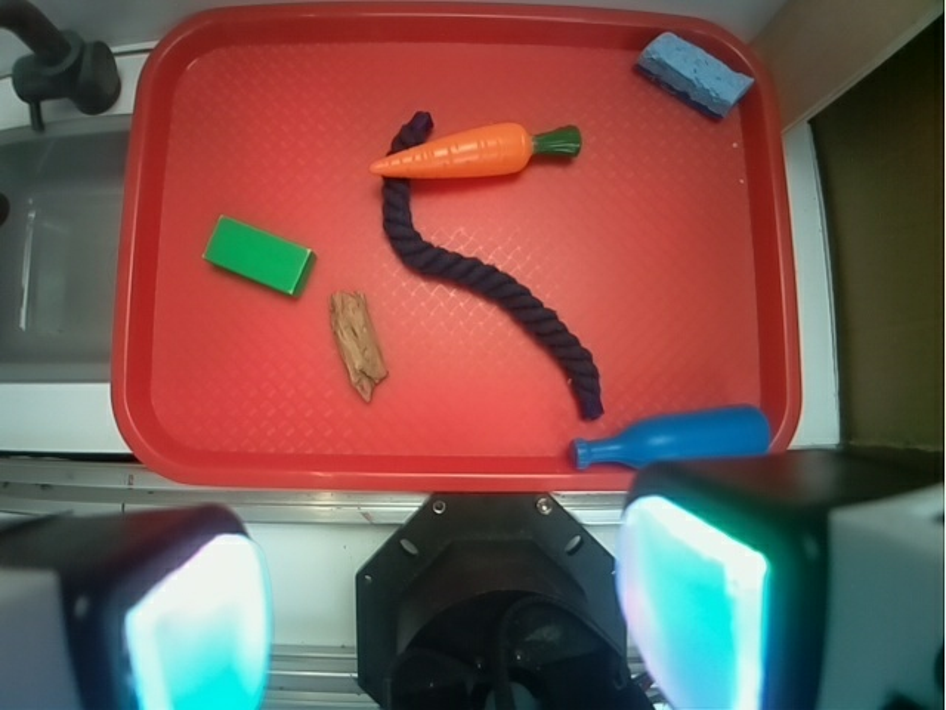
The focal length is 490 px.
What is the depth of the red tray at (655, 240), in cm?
29.6
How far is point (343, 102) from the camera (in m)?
0.302
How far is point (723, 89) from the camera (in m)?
0.300
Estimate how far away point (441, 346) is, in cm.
29.0
